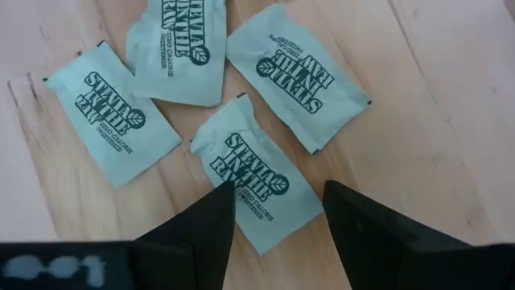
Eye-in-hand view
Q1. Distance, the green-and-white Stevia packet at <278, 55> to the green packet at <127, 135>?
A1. 7.4 centimeters.

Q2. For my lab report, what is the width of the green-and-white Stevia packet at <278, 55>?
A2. 3.3 centimeters.

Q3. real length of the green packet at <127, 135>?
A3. 6.0 centimeters.

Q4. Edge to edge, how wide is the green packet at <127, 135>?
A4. 3.0 centimeters.

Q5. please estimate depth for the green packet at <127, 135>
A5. 11.4 centimeters.

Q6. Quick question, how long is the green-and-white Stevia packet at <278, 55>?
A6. 6.0 centimeters.

